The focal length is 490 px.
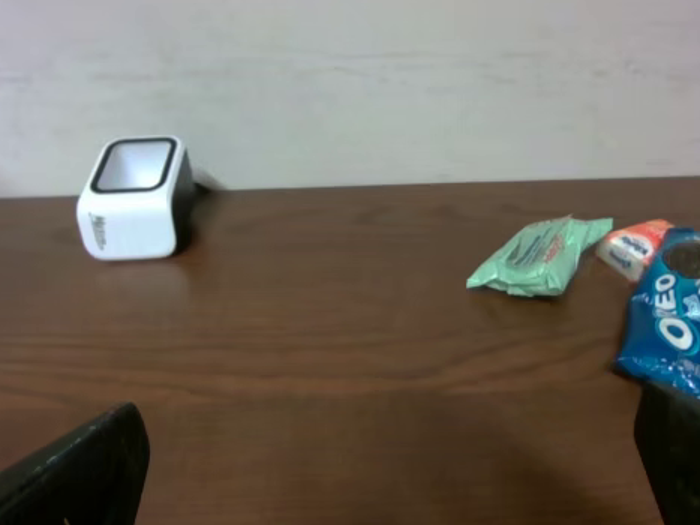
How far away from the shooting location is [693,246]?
37.7 cm

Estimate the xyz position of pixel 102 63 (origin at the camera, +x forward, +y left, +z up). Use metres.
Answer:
(0.532, 0.264, 0.213)

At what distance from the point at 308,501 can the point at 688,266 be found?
329mm

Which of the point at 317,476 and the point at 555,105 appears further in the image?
the point at 555,105

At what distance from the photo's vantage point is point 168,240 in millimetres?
463

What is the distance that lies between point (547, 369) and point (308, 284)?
0.211m

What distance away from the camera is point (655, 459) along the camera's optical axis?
3.34 inches

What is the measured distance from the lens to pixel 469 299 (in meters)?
0.403

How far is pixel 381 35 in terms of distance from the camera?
51.2 centimetres

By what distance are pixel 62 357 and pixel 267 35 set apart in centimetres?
36.2

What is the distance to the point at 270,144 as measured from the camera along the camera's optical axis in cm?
58.0

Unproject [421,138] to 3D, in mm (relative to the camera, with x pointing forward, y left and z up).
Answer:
(576, -87, 148)

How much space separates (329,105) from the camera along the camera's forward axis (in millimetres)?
552

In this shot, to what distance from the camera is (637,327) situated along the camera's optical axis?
33.4 centimetres

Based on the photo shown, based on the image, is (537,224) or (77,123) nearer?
(537,224)

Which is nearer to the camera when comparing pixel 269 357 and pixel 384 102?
pixel 269 357

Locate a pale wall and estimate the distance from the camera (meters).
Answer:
(382, 66), 0.529 meters

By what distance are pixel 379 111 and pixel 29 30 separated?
14.77 inches
